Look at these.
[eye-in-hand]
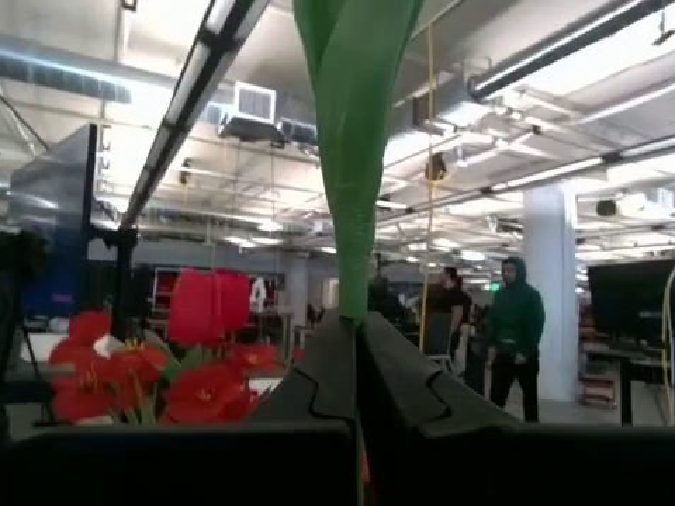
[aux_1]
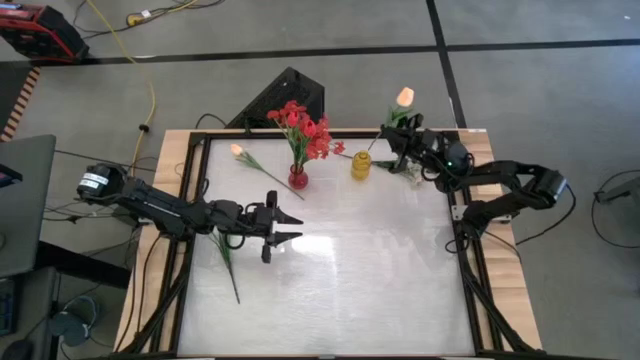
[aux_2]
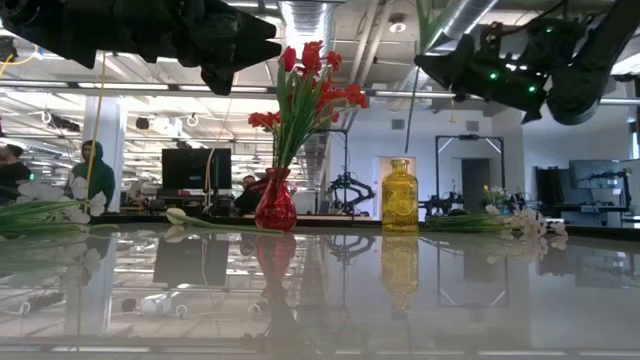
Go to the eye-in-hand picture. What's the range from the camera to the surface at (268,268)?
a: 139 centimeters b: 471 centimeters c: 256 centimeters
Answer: b
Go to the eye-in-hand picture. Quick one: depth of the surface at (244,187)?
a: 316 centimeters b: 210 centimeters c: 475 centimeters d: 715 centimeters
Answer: c
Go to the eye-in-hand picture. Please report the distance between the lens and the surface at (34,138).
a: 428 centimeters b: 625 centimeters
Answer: a
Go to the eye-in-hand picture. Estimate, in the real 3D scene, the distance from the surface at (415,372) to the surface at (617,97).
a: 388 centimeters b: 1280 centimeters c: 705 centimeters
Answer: a
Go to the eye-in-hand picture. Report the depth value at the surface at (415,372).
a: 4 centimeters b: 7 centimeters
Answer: b
